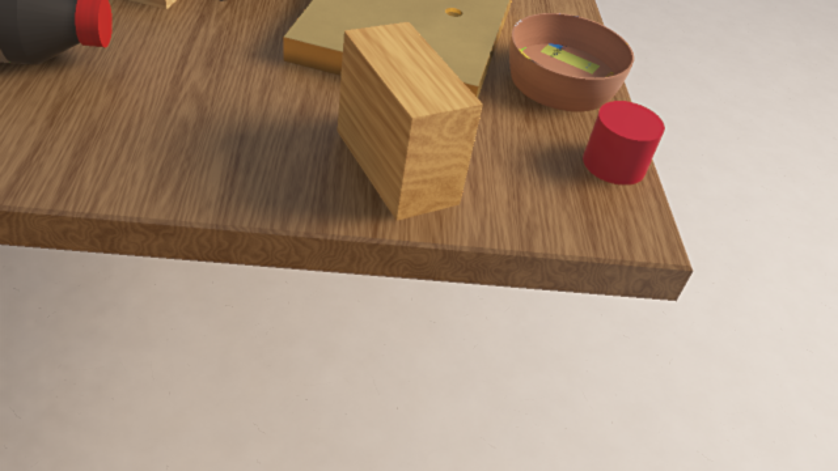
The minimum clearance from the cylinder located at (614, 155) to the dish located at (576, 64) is 3 cm.
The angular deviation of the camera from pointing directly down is 46 deg.
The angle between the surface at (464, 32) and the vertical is 90 deg.
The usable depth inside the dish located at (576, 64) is 2 cm.
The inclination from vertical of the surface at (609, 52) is 11 deg.
